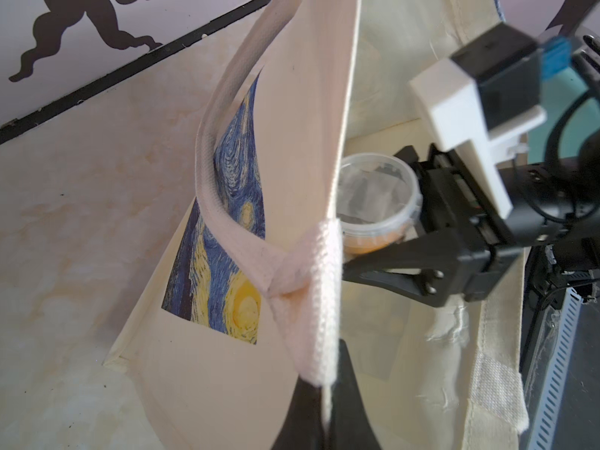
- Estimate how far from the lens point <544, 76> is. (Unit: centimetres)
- 9.8cm
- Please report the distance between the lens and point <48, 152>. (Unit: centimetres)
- 34.9cm
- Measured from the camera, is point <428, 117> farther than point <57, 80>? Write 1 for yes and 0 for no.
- 0
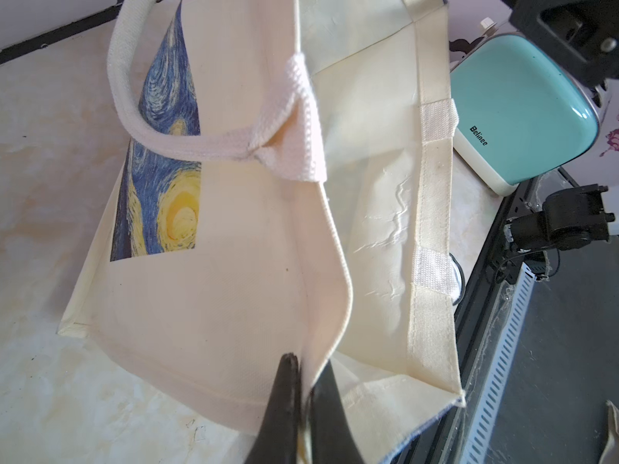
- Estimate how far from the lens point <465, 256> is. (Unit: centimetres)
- 50.2cm
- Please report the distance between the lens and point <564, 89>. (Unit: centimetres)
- 42.7cm
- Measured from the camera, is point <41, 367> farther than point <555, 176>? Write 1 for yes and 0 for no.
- 0
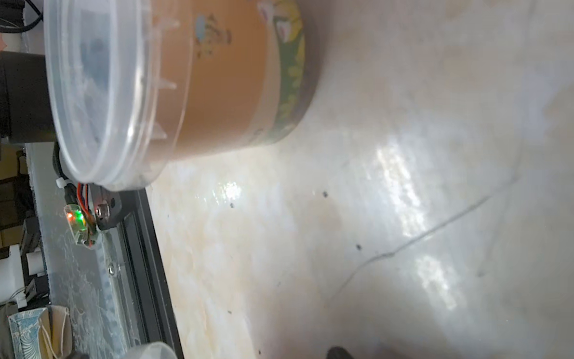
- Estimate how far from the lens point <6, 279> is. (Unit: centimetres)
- 65.0cm
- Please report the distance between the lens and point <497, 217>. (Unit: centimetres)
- 7.9cm
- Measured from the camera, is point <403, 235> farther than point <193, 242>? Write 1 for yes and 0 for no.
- 0
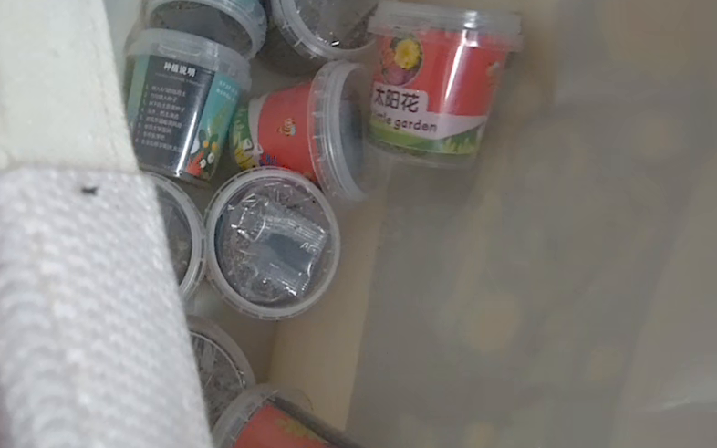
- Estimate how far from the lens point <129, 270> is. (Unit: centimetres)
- 7.0cm
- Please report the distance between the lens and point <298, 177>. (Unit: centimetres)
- 30.6cm
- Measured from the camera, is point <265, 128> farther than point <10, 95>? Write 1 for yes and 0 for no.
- 1
